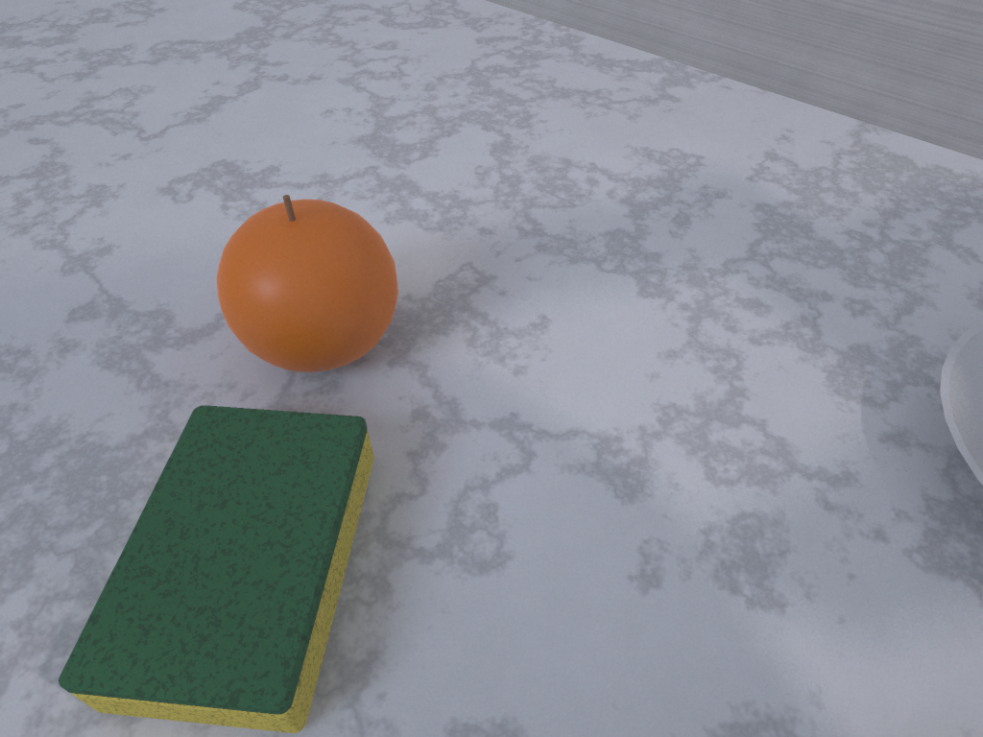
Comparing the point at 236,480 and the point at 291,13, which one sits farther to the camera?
the point at 291,13

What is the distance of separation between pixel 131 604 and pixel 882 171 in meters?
0.434

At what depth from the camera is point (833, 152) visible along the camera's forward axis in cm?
41.4

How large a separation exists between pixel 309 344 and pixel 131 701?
0.417 feet

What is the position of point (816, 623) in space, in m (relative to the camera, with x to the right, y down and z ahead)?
(0.105, 0.083, 0.219)

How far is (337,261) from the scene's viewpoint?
9.94 inches

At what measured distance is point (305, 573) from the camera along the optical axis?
0.674 ft

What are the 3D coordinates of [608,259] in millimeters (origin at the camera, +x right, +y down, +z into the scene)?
(60, -56, 346)

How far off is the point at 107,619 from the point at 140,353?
0.141 m

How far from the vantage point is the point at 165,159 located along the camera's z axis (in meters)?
0.415

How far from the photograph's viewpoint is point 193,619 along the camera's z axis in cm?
19.6

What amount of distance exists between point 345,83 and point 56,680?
0.407 m

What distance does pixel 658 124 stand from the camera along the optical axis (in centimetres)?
43.9

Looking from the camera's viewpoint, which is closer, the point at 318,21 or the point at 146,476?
the point at 146,476

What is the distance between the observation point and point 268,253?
0.249 meters

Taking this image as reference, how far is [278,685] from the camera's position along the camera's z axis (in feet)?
0.603

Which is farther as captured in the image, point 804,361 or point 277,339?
point 804,361
